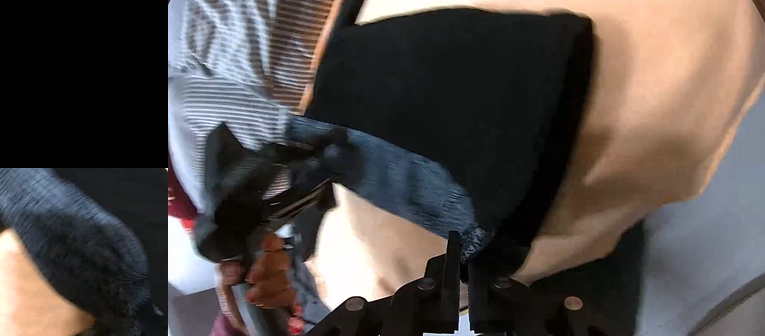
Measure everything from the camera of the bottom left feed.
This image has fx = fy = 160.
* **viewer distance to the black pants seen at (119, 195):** 139mm
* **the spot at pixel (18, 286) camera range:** 124mm
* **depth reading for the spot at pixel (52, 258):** 127mm
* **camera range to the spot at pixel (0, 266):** 124mm
